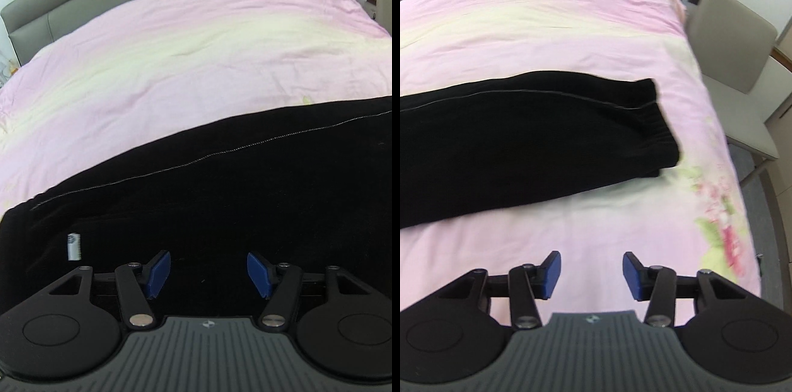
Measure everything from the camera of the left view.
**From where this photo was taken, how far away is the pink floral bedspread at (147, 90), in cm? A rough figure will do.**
40cm

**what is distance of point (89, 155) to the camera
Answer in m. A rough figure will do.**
0.34m

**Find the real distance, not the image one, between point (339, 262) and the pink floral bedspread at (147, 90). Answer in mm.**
420mm

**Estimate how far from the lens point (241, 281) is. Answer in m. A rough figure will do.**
0.20m

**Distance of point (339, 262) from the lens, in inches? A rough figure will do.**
8in

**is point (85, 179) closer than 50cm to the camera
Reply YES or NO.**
YES

